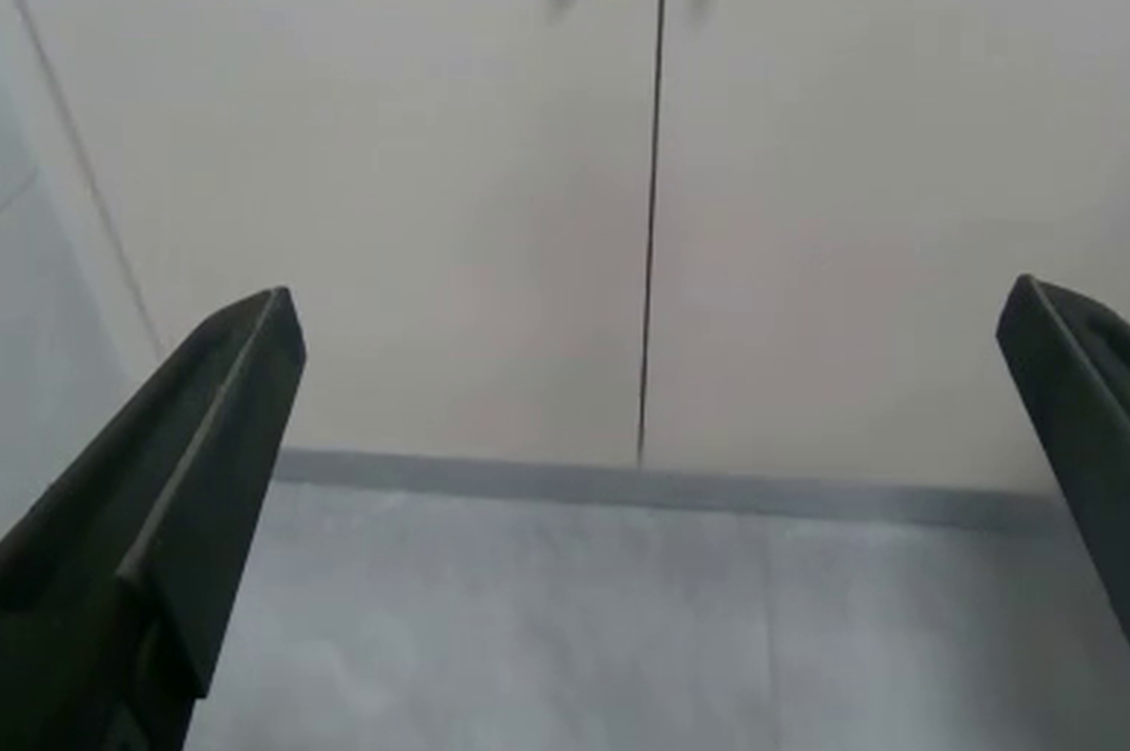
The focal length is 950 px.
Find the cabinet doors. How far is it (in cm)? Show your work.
Location: (385, 144)
Endpoints: (80, 144), (650, 144)
Apparent size = 650 − 80 = 570 px
True size ≈ 39.7 cm
Distance = focal length × true size / apparent size = 950 × 39.7 / 570 = 66.2 cm
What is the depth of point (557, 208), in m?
0.670
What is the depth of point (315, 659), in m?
0.850
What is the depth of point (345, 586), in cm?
90.8
